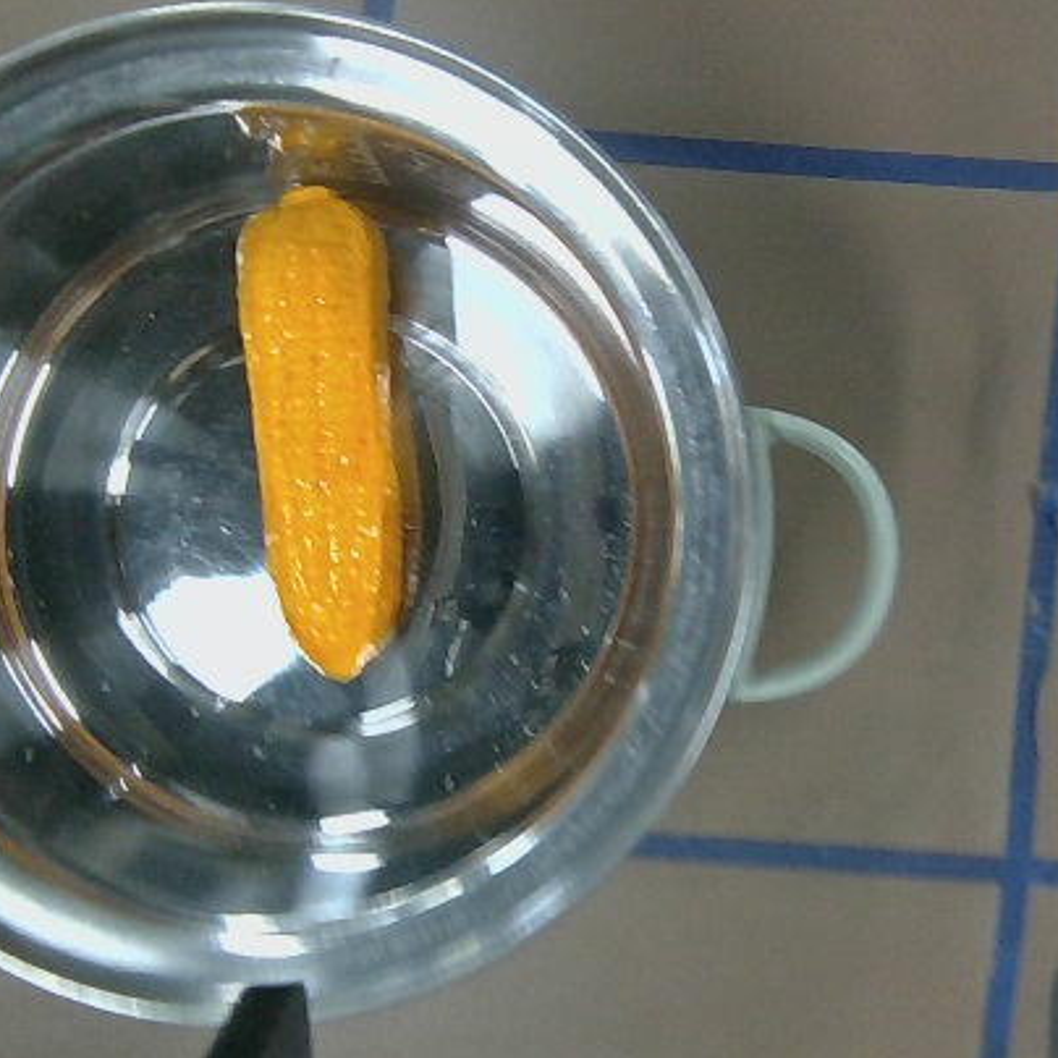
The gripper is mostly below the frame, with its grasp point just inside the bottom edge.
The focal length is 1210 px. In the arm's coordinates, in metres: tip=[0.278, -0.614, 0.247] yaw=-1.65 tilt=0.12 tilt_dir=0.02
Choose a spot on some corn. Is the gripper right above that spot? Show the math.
Corn: pixel (310, 255)
Going straight down, the gripper lands at: (644, 829)
Offset right in the picture ≈ -0.085 m
Offset up in the picture ≈ 0.147 m
Picture right, in the arm's axes = (cos(yaw), sin(yaw)) = (cos(-1.65), sin(-1.65)) = (-0.079, -0.997)
Picture up, in the arm's axes = (-sin(yaw), cos(yaw)) = (0.997, -0.079)
Move = offset right × picture right + offset up × picture up = -0.085 × (-0.079, -0.997) + 0.147 × (0.997, -0.079) = (0.153, 0.073) m
New position = tip + move = (0.278, -0.614) + (0.153, 0.073) = (0.431, -0.541) m
Length of the move = √(0.153² + 0.073²) = 0.170 m
Lined up (within 0.02 m)? 0.170 ≥ 0.02, so no
